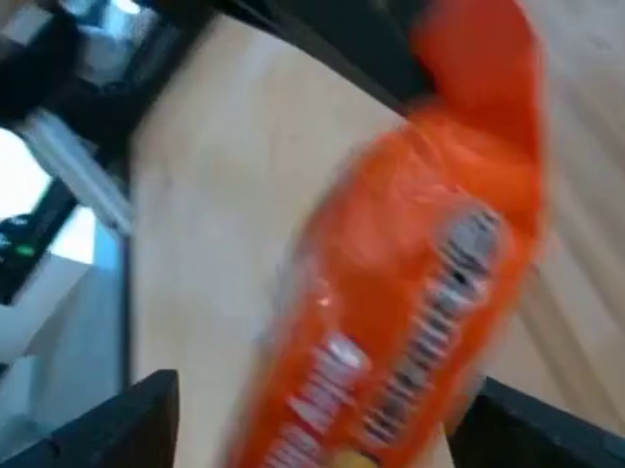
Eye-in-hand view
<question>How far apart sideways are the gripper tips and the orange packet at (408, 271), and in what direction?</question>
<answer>Right by 0.9 cm</answer>
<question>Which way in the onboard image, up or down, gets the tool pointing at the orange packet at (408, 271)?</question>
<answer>Up</answer>
